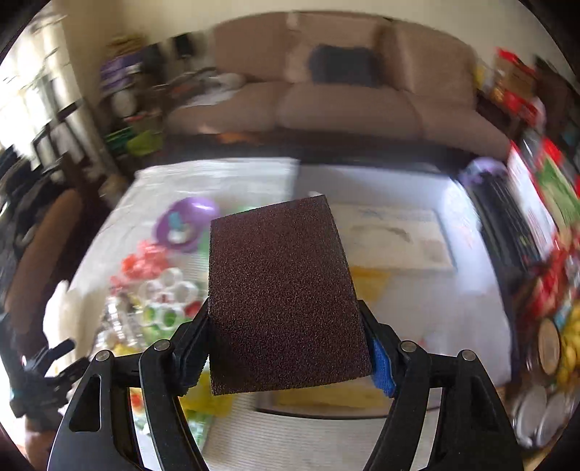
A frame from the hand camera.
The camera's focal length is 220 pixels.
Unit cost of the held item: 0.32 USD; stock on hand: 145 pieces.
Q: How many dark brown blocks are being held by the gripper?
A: The gripper is holding one dark brown block.
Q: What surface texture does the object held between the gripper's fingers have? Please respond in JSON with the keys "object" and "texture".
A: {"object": "dark brown block", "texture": "speckled and grainy"}
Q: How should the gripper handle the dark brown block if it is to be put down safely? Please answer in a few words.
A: Lower it gently before releasing.
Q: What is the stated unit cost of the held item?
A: The stated unit cost of the held item is 0.32 USD.
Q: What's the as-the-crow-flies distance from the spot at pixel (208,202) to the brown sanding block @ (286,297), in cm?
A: approximately 36.8 cm
